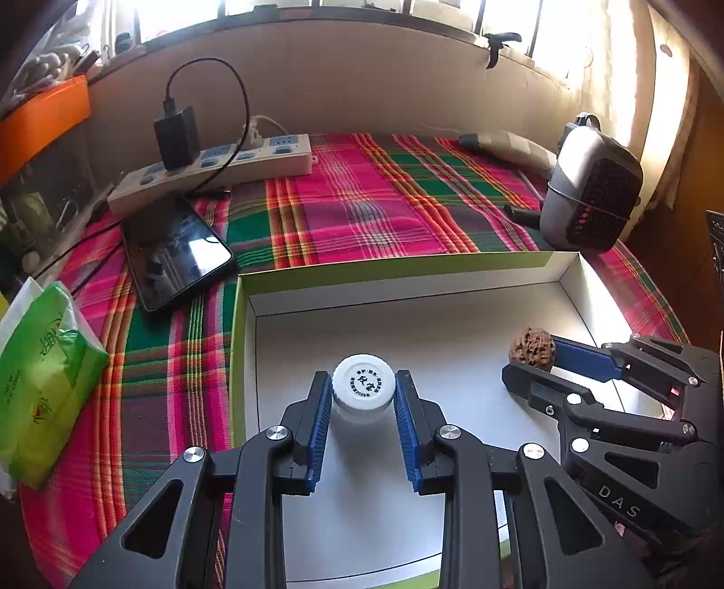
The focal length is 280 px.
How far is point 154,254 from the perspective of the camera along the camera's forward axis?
0.560 ft

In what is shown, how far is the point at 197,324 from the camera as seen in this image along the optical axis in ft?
0.489

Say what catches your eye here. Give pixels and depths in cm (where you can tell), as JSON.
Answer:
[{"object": "shallow white box", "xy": [407, 281], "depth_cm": 15.7}, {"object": "small white bottle", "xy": [363, 386], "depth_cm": 11.3}, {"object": "phone", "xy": [177, 253], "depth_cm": 17.3}, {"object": "plaid cloth", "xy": [362, 204], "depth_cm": 23.5}, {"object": "walnut", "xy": [532, 345], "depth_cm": 13.1}, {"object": "green tissue pack", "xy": [45, 385]}]

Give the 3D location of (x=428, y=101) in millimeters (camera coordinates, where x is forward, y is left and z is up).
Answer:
(371, -114, 352)

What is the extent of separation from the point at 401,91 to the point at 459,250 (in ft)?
1.106

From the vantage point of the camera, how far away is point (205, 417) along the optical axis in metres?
0.117

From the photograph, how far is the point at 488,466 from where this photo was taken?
61mm

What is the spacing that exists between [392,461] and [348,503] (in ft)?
0.092

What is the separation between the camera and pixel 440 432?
7.8cm

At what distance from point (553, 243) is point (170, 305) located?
33.2 centimetres

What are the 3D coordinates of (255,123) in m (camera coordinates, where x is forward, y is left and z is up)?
(0.254, 0.123, 0.212)

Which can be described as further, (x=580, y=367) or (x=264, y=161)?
(x=264, y=161)

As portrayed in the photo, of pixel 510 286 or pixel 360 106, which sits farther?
pixel 360 106

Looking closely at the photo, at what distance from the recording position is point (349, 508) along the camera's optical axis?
0.323 feet

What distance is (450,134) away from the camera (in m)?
0.426

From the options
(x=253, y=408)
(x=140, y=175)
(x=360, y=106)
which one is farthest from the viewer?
(x=360, y=106)

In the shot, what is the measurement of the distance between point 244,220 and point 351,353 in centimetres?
15.0

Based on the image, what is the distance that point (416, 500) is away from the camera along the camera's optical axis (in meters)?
0.102
